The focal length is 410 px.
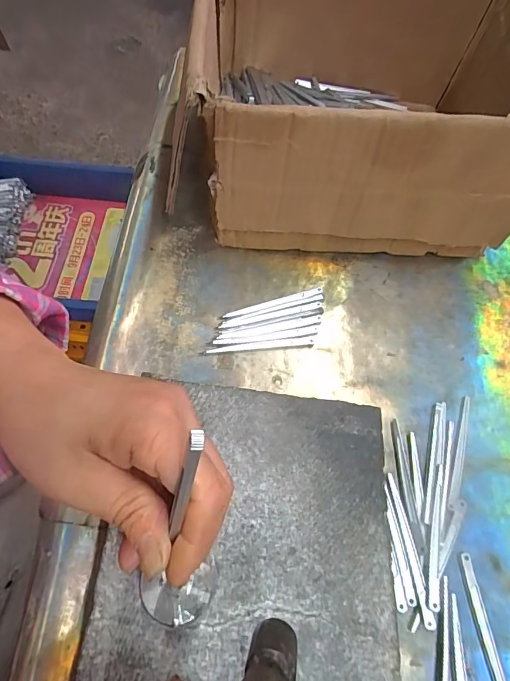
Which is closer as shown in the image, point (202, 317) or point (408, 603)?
point (408, 603)

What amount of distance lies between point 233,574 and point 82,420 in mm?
118

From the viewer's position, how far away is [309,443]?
247 millimetres

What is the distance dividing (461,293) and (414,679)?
29.0 cm

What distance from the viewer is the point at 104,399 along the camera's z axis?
0.169 metres

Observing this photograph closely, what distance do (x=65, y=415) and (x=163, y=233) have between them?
0.248m

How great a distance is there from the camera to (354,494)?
0.237m

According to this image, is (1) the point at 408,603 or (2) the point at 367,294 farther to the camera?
(2) the point at 367,294

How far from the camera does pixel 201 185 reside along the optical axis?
408 mm

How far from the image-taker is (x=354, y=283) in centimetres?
37.2

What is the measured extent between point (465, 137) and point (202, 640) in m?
0.336

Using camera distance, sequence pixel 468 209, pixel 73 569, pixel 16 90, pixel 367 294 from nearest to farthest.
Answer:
pixel 73 569 < pixel 468 209 < pixel 367 294 < pixel 16 90

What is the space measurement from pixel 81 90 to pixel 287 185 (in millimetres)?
1231

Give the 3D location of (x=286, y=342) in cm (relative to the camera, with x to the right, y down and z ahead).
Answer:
(2.6, 0.1, 34.0)

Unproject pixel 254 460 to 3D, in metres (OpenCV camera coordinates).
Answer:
(0.000, 0.070, 0.241)

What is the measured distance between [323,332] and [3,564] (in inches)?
11.44

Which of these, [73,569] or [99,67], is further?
[99,67]

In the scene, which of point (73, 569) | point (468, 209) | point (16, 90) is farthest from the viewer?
point (16, 90)

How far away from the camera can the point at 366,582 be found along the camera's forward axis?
21.8 cm

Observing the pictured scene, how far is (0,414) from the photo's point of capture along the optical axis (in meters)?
0.176

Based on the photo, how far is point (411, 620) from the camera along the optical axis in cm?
25.9

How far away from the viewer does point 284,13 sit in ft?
1.221

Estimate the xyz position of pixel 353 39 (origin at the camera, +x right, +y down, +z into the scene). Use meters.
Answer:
(0.098, -0.301, 0.401)
